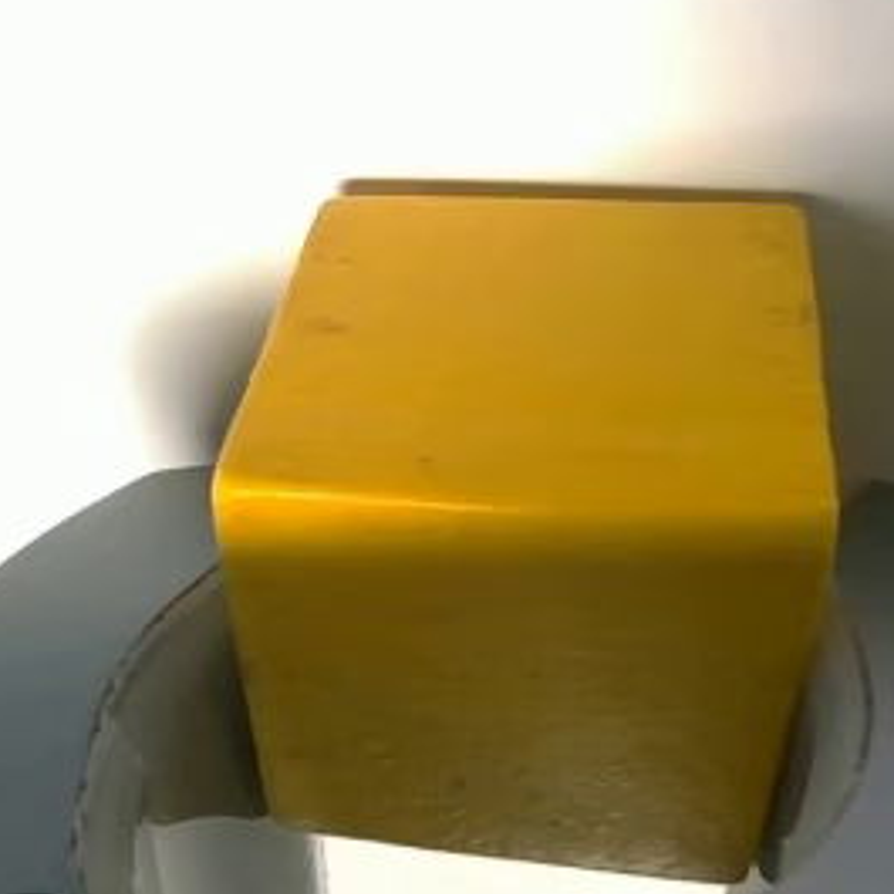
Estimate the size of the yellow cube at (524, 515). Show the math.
True span ≈ 5.4 cm
Edges: (512, 855), (537, 200)
Span in pixels = sqrt((537 - 512)^2 + (855 - 200)^2) = 655 px
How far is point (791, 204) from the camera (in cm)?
10.9
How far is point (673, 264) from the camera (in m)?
0.100
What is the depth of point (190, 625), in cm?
9.7
